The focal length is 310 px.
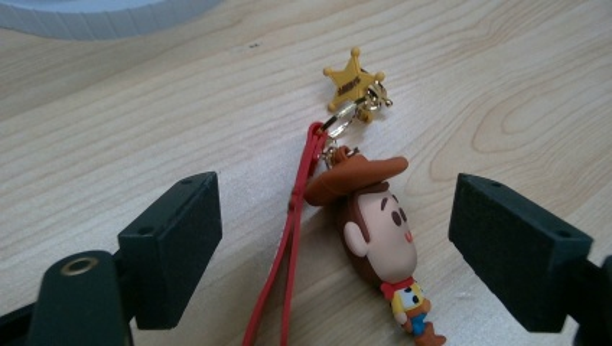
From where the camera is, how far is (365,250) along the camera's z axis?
0.153m

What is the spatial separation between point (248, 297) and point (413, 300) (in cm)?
8.3

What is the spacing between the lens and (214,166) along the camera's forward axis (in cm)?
18.0

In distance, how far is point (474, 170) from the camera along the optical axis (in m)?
0.215

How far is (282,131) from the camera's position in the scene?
19.5 cm

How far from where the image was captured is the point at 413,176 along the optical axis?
0.204 meters

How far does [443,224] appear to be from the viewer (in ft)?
0.643

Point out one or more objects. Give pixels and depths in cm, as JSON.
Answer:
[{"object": "cowboy keychain", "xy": [378, 238], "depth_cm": 15.4}]

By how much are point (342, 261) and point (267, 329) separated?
0.173ft

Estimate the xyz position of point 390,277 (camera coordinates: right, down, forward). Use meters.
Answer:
(0.042, 0.052, 0.155)

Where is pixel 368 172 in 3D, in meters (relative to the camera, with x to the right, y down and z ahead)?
(0.030, 0.000, 0.148)

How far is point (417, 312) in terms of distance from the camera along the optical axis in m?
0.155

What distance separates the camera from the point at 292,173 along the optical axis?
0.611ft
